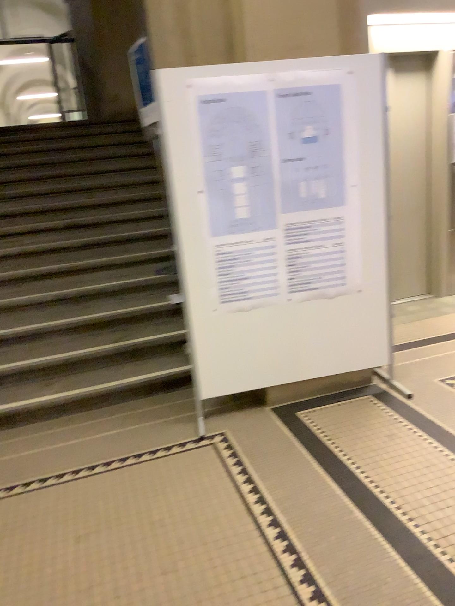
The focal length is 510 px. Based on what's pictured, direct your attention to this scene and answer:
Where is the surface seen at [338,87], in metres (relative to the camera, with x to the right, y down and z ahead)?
(0.60, -1.12, 2.71)

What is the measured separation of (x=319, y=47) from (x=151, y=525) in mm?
2551

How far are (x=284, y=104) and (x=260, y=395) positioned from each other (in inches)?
67.3

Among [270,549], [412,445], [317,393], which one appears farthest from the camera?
[317,393]

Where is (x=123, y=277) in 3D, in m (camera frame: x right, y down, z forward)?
(-0.86, -0.16, 4.23)

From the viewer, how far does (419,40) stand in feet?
13.9

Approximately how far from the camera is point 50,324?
12.3 feet

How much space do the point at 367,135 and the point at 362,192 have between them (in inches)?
12.2

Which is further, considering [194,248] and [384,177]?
[384,177]

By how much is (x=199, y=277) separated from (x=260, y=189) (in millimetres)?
584

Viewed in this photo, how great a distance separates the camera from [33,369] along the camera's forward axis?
11.6 ft

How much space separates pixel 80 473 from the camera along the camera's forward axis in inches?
101

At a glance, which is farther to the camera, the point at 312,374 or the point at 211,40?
the point at 312,374

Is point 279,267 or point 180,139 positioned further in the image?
point 279,267

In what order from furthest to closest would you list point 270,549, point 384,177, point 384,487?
1. point 384,177
2. point 384,487
3. point 270,549

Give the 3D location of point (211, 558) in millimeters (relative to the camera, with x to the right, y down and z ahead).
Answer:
(-59, 993, 1912)

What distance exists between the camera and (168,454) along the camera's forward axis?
8.73 ft

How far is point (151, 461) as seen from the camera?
2609 millimetres

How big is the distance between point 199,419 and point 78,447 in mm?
687

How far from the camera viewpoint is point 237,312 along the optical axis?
2.88 m

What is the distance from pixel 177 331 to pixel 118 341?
0.43 metres

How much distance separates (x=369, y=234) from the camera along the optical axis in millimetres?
2957

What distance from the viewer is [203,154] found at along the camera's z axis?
8.73 feet
